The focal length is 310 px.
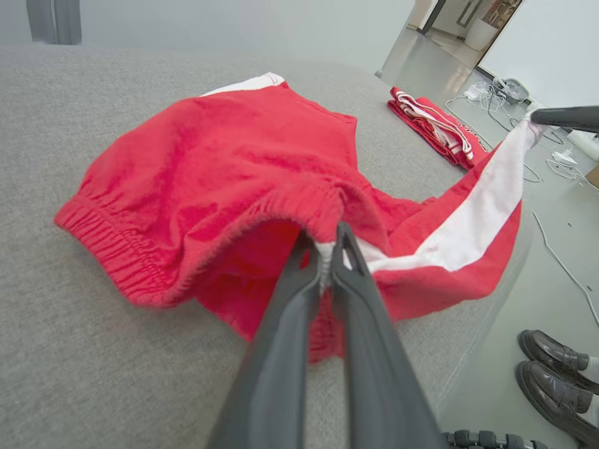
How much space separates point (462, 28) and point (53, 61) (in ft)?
16.244

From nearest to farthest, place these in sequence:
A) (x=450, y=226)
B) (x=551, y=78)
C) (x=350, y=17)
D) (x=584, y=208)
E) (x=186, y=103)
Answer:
(x=450, y=226)
(x=186, y=103)
(x=350, y=17)
(x=584, y=208)
(x=551, y=78)

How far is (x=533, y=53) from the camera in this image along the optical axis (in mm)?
2756

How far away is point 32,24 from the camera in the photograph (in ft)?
1.621

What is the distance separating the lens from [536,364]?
693mm

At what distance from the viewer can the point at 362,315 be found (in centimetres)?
7.1

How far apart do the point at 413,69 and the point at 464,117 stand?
0.678 m

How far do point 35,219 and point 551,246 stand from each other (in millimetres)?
1553

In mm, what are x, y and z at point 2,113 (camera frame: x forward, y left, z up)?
(215, 211, 79)

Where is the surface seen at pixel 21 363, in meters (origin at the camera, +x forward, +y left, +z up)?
(0.135, 0.121, -0.061)

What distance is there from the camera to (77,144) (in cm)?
21.7

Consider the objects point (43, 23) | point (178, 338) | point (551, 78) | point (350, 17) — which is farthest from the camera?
point (551, 78)

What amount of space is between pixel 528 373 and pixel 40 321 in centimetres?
90.8

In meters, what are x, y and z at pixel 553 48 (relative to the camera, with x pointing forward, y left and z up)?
(2.608, -2.416, 1.671)

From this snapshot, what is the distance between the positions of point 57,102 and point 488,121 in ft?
8.061

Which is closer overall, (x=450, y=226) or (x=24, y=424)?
(x=24, y=424)

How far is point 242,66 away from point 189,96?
5.43 inches

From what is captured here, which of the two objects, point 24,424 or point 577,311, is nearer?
point 24,424

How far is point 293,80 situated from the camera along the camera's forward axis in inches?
16.96

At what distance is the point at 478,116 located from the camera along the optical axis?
2.033m

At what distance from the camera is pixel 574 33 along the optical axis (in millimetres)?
2447

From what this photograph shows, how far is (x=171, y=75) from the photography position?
325 millimetres

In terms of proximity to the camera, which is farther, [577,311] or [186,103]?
[577,311]
